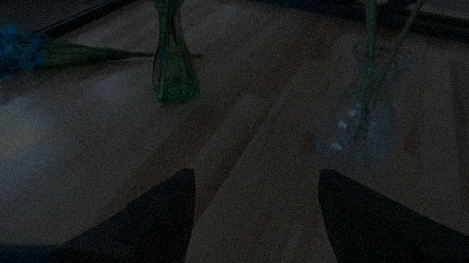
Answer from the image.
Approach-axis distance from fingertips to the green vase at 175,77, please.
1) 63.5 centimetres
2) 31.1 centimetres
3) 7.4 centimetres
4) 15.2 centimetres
2
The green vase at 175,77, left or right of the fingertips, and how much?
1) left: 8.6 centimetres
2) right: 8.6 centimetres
1
